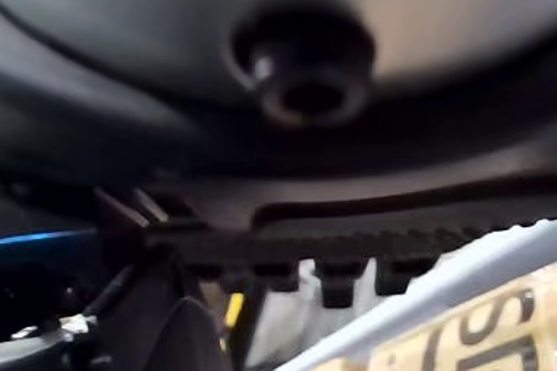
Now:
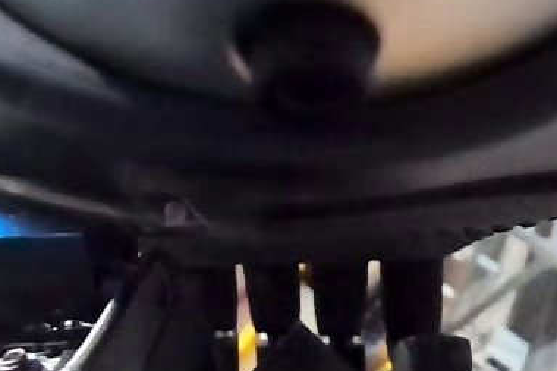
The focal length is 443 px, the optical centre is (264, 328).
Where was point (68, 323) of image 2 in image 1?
moved
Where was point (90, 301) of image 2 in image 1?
moved
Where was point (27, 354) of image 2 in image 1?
moved
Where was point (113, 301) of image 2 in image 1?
moved
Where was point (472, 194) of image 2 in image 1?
on the gripper
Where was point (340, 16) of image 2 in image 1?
on the gripper
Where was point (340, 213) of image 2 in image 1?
on the gripper
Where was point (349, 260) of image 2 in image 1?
on the gripper
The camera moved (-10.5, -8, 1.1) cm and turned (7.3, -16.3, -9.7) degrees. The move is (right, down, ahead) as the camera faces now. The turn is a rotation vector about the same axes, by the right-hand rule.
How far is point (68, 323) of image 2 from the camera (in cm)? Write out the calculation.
In image 1: it moved, so can't triangulate
Depth by eye ≈ 5.7 cm
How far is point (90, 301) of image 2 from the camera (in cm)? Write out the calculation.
In image 1: it moved, so can't triangulate
Depth by eye ≈ 5.7 cm
